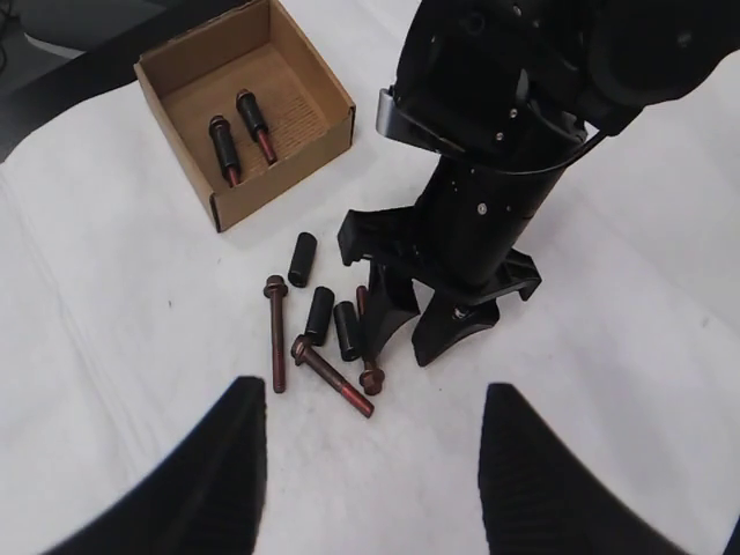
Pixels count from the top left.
- What's the z-distance of the point at (552, 149) from the camera? I need it in centimetres. Return JSON.
- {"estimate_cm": 23.4}
- Depth ordering question: the point at (569, 516) in front of the cardboard box at (337, 123) relative to the camera? Return JSON.
- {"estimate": true}
- Check the photo: how much farther is the point at (294, 426) than the point at (645, 59)? I need it in centimetres. Return JSON.
- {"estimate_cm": 16.0}
- What's the depth of the point at (160, 161) in this frame? I need it in centimetres. Return JSON.
- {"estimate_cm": 46.6}
- Estimate the camera's range to the point at (528, 498). I need it in centimetres. Return JSON.
- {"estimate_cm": 9.0}
- Tell me how far into the scene the point at (57, 376) sits, measured from the camera. I need it in centimetres. Return JSON.
- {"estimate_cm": 36.9}
- Work out how far the cardboard box at (337, 123) is from the point at (645, 59). I need it in centimetres. Return JSON.
- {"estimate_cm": 28.0}
